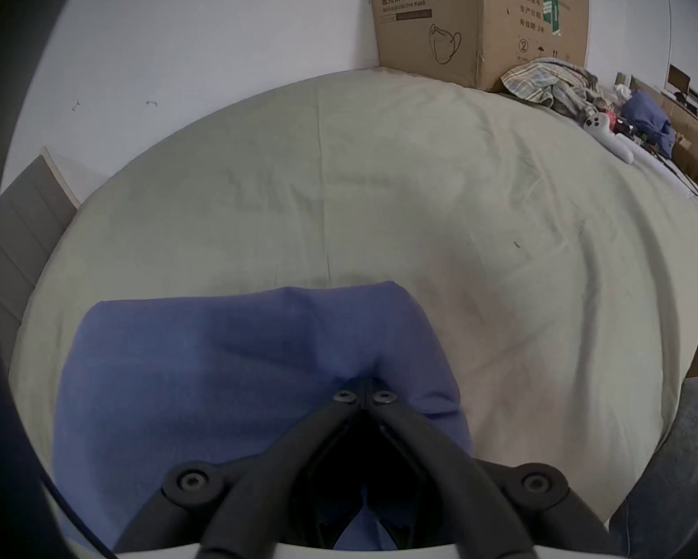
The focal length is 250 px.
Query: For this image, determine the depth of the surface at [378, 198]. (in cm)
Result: It's 20.0 centimeters away.
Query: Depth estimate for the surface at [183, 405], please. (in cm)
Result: Approximately 12.2 centimeters.
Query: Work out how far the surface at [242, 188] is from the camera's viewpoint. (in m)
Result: I'd say 0.253 meters.
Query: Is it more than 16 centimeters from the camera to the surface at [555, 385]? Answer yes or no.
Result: No
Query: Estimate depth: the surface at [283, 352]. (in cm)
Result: It's roughly 13.2 centimeters from the lens.
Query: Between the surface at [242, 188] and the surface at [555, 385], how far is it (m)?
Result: I'd say 0.321 meters.
